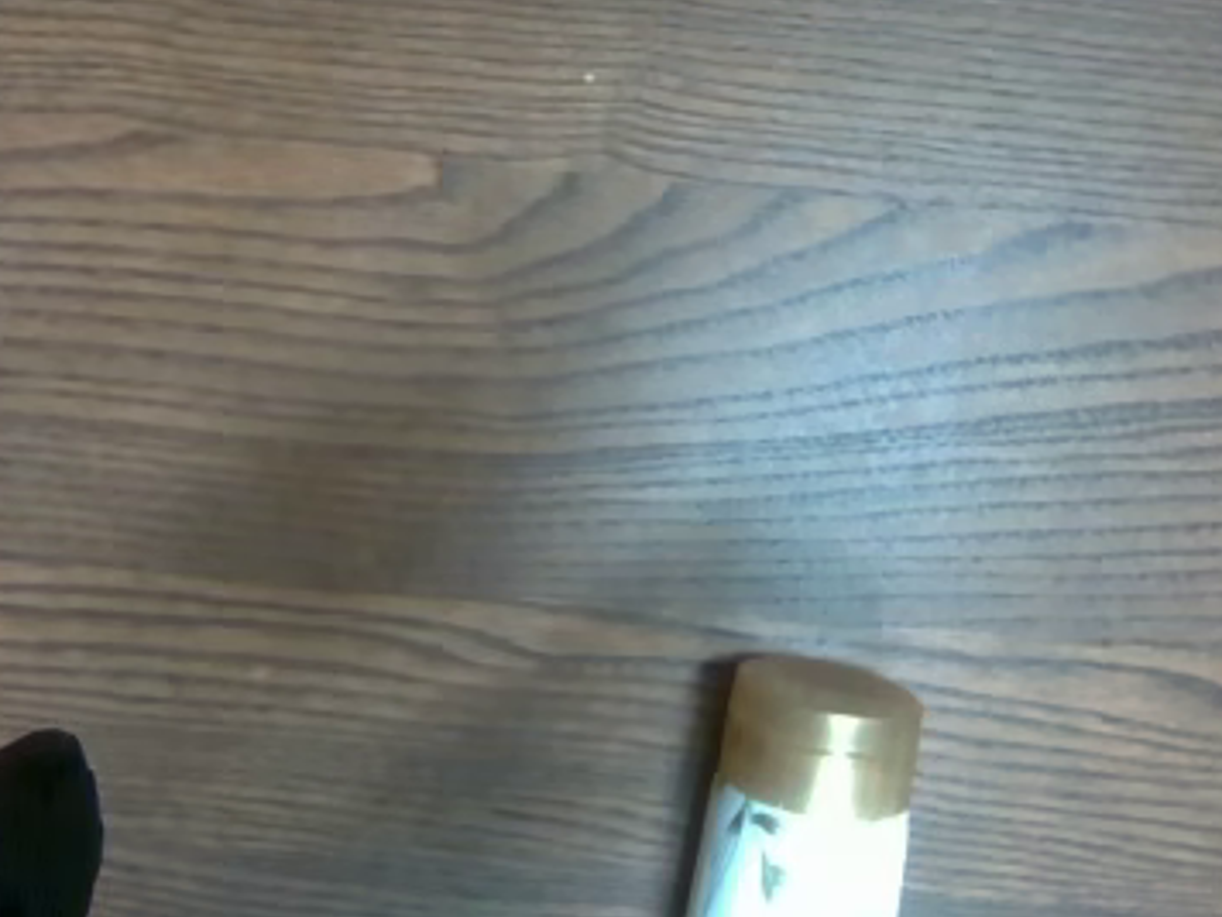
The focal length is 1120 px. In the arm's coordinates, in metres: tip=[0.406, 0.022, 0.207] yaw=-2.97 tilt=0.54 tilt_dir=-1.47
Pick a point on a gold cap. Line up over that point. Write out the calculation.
Gold cap: at (818, 722)
Where the gripper would land: (628, 592)
Offset right in the image ≈ 0.043 m
Offset up in the image ≈ -0.026 m
Image right, in the arm's axes = (cos(yaw), sin(yaw)) = (cos(-2.97), sin(-2.97)) = (-0.985, -0.171)
Image up, in the arm's axes = (-sin(yaw), cos(yaw)) = (0.171, -0.985)
Move = offset right × image right + offset up × image up = 0.043 × (-0.985, -0.171) + (-0.026) × (0.171, -0.985) = (-0.047, 0.018) m
Target = tip + move = (0.406, 0.022) + (-0.047, 0.018) = (0.359, 0.040) m
Distance to move = √((-0.047)² + 0.018²) = 0.050 m
Lined up before the move (within 0.02 m)? 0.050 ≥ 0.02, so no
